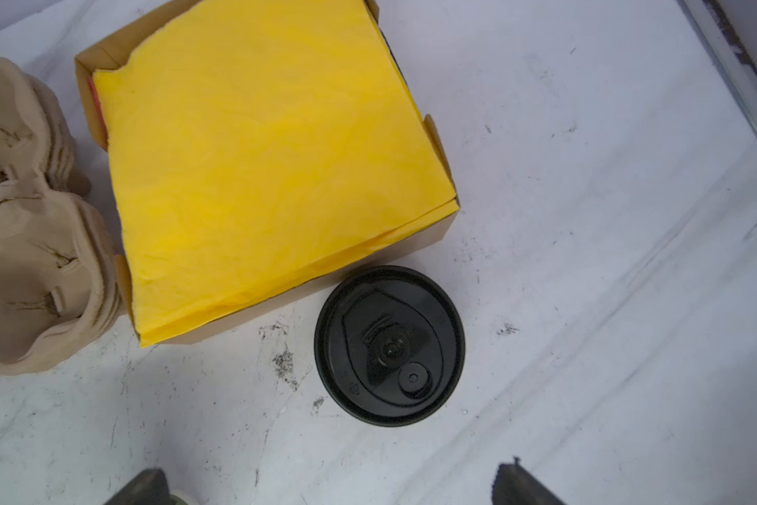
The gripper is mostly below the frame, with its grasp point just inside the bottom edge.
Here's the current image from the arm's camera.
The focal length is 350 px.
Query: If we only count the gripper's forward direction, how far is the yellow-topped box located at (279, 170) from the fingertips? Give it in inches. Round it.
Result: 7 inches
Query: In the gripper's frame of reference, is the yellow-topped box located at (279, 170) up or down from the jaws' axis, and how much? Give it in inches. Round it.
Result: 2 inches up
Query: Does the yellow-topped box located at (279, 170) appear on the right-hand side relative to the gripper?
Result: no
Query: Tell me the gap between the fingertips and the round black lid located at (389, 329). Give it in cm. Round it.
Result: 11 centimeters
